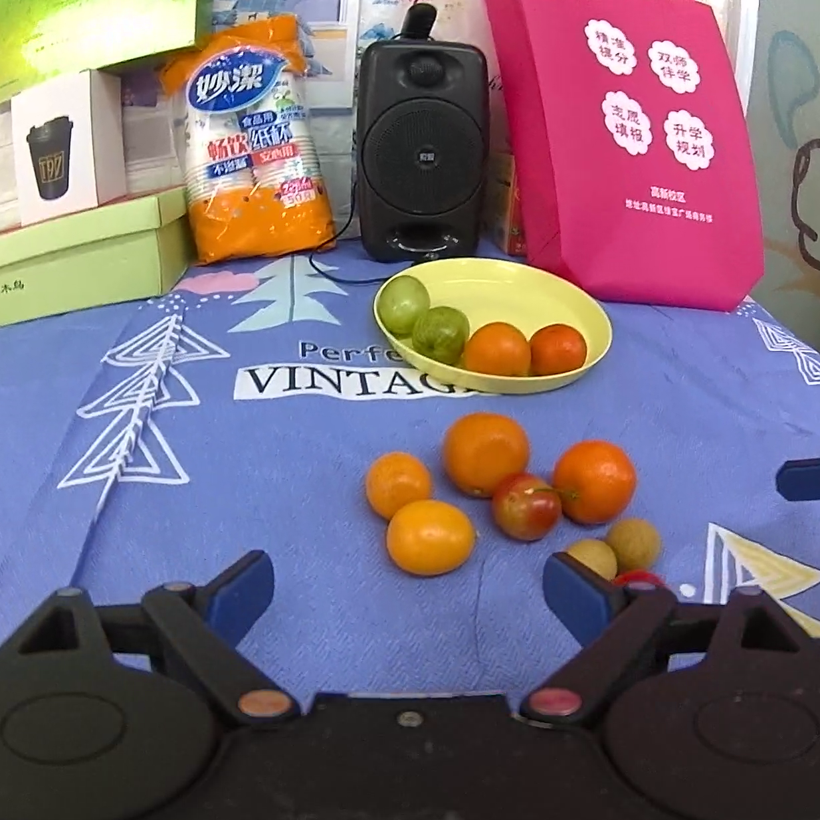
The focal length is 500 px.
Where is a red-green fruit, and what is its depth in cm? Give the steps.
Location: (525, 505)
Edges: (502, 532), (549, 485)
Size in the image = √((549 - 502)² + (532 - 485)²) = 66 px
True size ≈ 3.0 cm
Depth = focal length × true size / size in the image = 500 × 3.0 / 66 = 22.7 cm
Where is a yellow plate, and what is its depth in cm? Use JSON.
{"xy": [529, 292], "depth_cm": 42.6}
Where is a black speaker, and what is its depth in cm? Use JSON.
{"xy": [422, 146], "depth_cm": 40.8}
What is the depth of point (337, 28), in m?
0.408
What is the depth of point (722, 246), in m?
0.439
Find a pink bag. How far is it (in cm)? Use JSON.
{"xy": [628, 146], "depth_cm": 39.5}
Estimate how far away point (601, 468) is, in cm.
21.4
